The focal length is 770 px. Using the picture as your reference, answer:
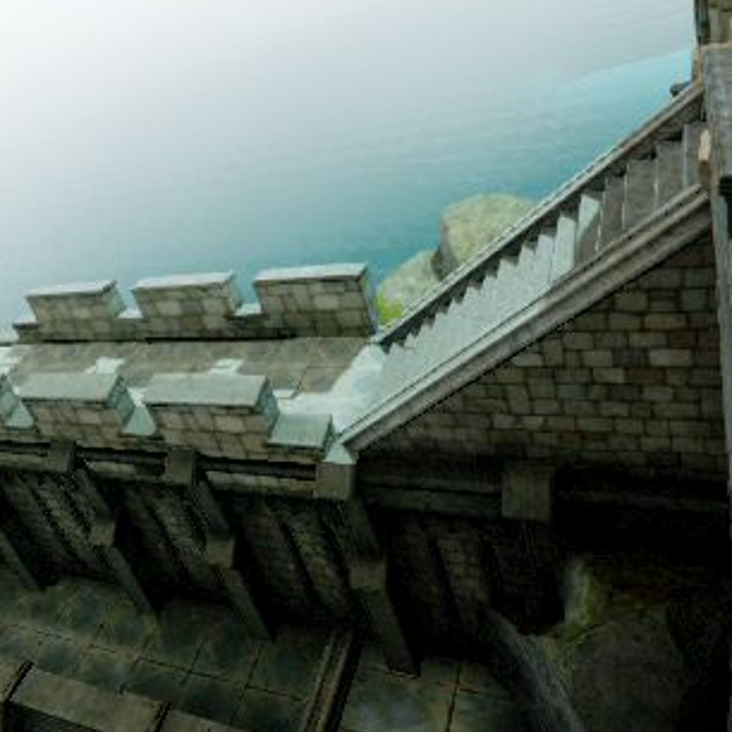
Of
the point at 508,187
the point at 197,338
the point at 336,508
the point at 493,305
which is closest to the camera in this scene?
the point at 493,305

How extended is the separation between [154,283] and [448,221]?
12.3 meters

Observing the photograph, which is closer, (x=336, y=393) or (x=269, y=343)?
(x=336, y=393)

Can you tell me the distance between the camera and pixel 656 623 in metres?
10.8

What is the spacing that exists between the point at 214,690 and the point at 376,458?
646 centimetres

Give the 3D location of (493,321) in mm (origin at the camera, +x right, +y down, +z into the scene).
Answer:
(1675, -686, 11386)

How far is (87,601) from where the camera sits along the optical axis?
17.6 metres

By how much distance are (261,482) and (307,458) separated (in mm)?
1237

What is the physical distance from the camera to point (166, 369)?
15.7 meters

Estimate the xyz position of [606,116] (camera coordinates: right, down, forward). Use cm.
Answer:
(2294, -2523, 8007)

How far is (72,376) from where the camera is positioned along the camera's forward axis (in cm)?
1370

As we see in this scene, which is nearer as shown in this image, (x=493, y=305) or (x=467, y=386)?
(x=467, y=386)

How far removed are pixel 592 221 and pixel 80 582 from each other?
1408cm

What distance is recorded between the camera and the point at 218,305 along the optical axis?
1555 cm

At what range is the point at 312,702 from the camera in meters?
14.7

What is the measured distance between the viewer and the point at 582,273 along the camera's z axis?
9.76m

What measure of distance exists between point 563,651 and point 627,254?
18.5 feet

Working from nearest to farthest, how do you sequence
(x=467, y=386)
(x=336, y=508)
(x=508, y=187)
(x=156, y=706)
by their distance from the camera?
(x=467, y=386), (x=336, y=508), (x=156, y=706), (x=508, y=187)

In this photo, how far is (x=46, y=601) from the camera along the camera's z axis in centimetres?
1780

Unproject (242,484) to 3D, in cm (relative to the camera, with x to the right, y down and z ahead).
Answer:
(-224, 201, 1342)

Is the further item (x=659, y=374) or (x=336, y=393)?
(x=336, y=393)

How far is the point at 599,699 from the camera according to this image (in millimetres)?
11549

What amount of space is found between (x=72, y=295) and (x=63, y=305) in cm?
52
